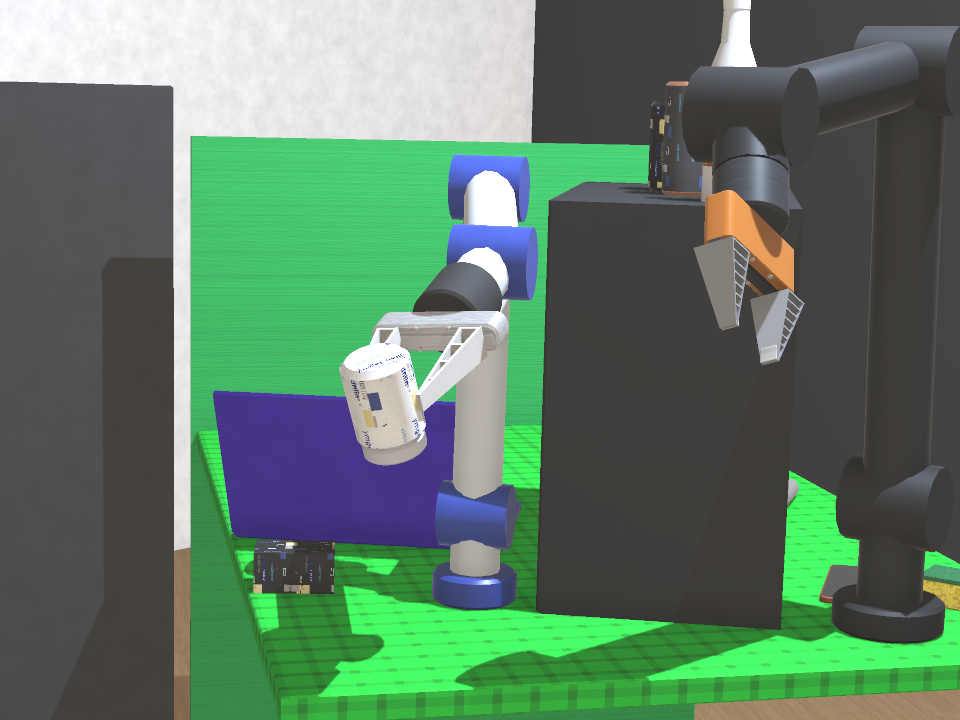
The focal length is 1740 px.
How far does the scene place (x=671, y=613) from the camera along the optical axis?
1945 millimetres

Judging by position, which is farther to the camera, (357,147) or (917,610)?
(357,147)

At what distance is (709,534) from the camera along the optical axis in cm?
192.6

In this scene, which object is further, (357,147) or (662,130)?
(357,147)

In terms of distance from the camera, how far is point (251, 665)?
3.05 m

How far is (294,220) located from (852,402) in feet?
10.33

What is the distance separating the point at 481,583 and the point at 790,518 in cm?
65.1

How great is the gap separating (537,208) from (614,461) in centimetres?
116.9

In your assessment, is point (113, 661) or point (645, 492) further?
point (113, 661)

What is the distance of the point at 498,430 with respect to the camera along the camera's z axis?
197.7 cm

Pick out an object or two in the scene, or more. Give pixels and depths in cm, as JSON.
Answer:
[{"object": "laptop", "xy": [326, 472], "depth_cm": 219.1}, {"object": "jar", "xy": [384, 403], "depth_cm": 149.8}]

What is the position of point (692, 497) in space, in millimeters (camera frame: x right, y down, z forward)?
(235, 152, 1922)

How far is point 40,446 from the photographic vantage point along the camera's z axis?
3.14 m

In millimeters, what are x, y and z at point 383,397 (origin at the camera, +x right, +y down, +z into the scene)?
(-83, 32, 1495)

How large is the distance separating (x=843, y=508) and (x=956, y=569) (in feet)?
0.79

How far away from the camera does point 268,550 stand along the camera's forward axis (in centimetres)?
201.8

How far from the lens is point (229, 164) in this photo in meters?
2.91

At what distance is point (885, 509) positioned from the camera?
188.5cm
